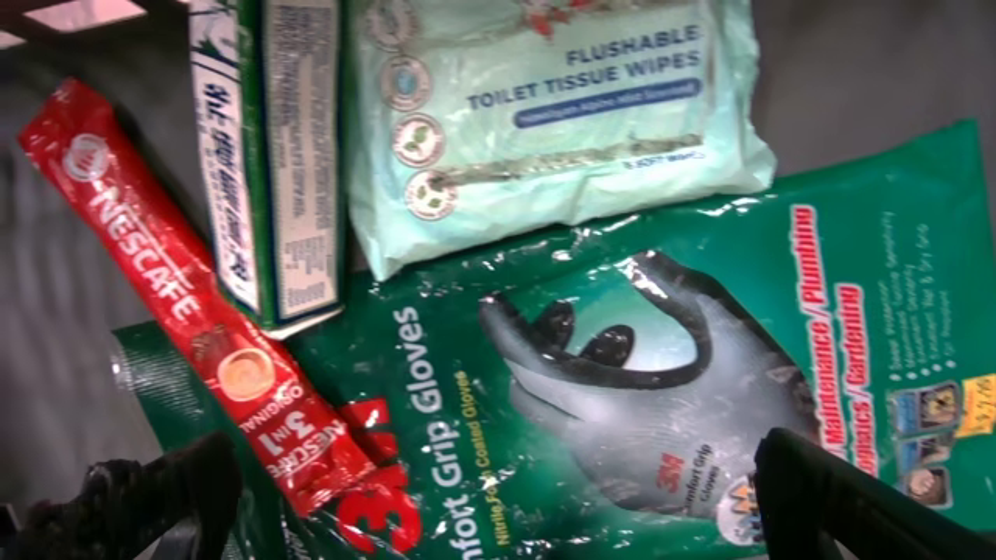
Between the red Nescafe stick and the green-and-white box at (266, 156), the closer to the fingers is the green-and-white box.
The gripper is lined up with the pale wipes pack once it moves 1.3 cm to the right and 5.4 cm up.
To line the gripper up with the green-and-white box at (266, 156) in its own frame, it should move 5.4 cm to the left and 4.7 cm up.
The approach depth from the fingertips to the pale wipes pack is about 7.7 cm.
